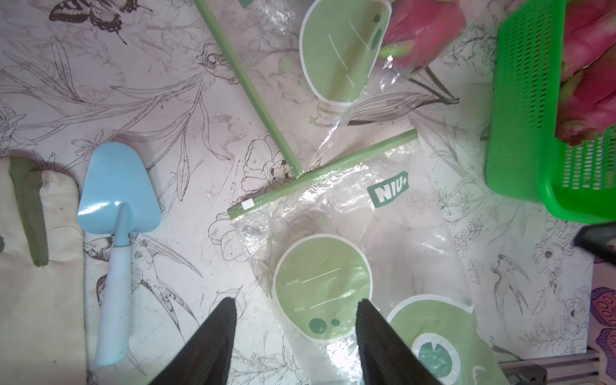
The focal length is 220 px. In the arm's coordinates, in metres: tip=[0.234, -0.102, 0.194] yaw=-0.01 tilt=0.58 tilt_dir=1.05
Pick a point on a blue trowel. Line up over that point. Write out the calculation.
Blue trowel: at (120, 190)
Spot straight below the gripper: (253, 235)
Error right in the image ≈ -0.134 m
Error up in the image ≈ 0.052 m
Image right, in the arm's axes = (cos(yaw), sin(yaw)) = (cos(-0.01), sin(-0.01)) = (1.000, -0.010)
Image up, in the arm's axes = (-sin(yaw), cos(yaw)) = (0.010, 1.000)
Move = error right × image right + error up × image up = -0.134 × (1.000, -0.010) + 0.052 × (0.010, 1.000) = (-0.133, 0.053) m
New position = tip + move = (0.234, -0.102) + (-0.133, 0.053) = (0.101, -0.049) m
Length of the move = √((-0.133)² + 0.053²) = 0.143 m
Lined up before moving (within 0.02 m)? 0.143 ≥ 0.02, so no
